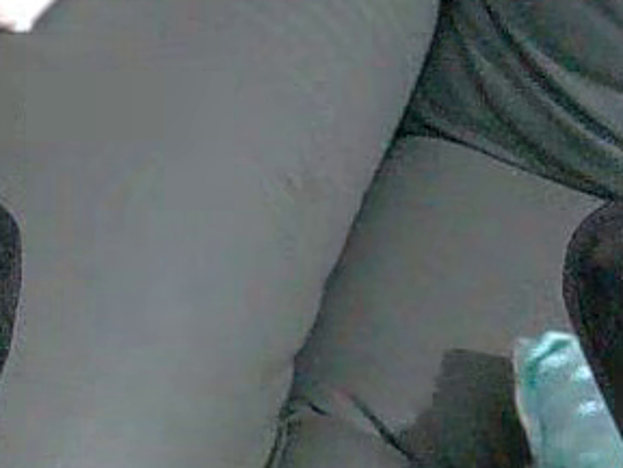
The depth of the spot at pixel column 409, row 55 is 553 millimeters.
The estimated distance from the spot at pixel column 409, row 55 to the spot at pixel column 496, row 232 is 123 millimeters.
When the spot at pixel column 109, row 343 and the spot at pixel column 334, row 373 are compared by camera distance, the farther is the spot at pixel column 334, row 373.
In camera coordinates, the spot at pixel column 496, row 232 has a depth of 534 millimeters.
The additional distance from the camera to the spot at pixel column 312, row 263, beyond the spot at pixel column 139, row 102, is 60 millimeters.
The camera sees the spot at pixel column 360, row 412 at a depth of 426 millimeters.
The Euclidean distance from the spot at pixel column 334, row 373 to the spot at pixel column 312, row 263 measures 58 millimeters.
